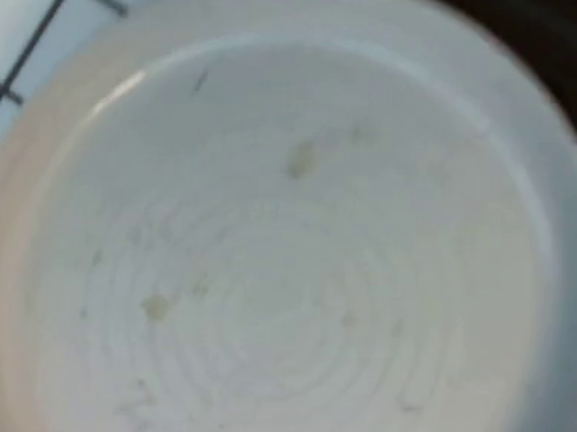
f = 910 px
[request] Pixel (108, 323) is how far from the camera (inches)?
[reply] Around 11.7 inches
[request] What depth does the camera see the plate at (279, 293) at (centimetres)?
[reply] Around 30.0 centimetres
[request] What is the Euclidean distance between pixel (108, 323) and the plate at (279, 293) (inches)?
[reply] Around 2.3 inches
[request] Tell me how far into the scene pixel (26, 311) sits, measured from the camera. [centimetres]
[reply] Around 29.6 centimetres
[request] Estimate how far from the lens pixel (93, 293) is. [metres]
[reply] Around 0.299 metres
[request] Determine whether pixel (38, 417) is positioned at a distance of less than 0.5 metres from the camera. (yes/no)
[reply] Yes
